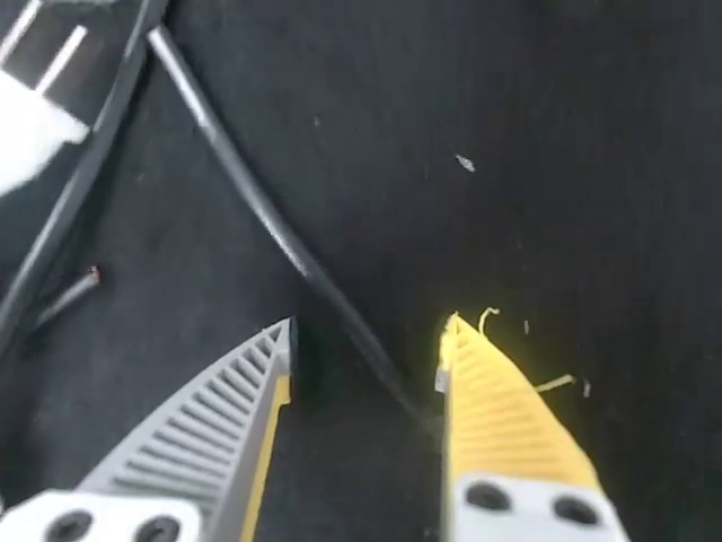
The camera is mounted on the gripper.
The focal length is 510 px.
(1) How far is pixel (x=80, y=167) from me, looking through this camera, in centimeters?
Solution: 10.9 centimeters.
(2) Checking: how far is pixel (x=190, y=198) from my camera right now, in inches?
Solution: 4.5 inches.
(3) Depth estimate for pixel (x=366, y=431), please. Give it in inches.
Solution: 4.8 inches.
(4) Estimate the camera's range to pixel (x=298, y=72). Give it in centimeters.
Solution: 11.2 centimeters.
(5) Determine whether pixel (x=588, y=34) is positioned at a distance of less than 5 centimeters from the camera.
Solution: No.
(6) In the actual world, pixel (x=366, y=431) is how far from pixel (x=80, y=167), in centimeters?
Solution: 8.7 centimeters.
